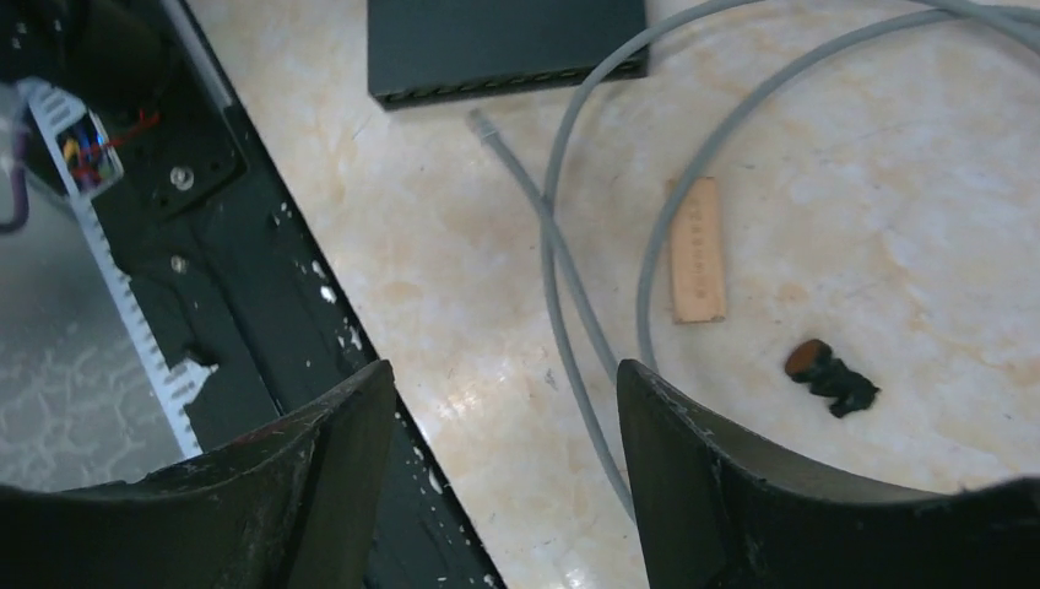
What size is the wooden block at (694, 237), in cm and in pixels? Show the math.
Actual span ~ 7.1 cm
Edges: (691, 186), (700, 322)
Span in the image = sqrt((700 - 691)**2 + (322 - 186)**2) = 136 px
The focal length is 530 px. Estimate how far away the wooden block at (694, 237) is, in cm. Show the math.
Distance from the camera = focal length * actual span / span in the image = 530 * 7.1 / 136 = 27.7 cm
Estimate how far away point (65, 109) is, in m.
0.36
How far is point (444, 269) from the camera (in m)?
0.31
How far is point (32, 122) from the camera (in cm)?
36.5
